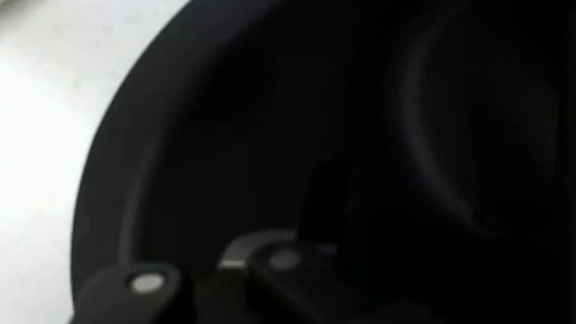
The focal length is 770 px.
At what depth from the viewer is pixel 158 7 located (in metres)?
0.34

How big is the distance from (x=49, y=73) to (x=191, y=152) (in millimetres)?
215

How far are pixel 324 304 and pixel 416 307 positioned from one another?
13 millimetres

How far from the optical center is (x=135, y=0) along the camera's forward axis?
0.34 meters

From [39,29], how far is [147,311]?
286mm

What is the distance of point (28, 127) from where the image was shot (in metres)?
0.39

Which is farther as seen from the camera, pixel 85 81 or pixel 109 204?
pixel 85 81

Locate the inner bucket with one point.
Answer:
(472, 132)

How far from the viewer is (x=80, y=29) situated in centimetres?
35.8

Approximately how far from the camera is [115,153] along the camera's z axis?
16.5cm

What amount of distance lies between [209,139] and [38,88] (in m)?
0.22

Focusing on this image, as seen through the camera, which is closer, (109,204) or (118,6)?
(109,204)

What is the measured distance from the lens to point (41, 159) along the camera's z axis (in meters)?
0.39

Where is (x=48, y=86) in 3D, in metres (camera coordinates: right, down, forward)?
(-0.107, -0.035, 0.376)

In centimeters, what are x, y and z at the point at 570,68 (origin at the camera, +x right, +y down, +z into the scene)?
(5.8, -1.9, 15.3)

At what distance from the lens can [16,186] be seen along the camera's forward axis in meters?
0.41

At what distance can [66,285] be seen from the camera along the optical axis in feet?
1.37
